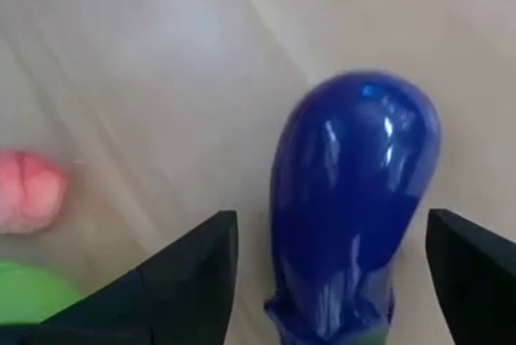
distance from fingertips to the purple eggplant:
2 centimeters
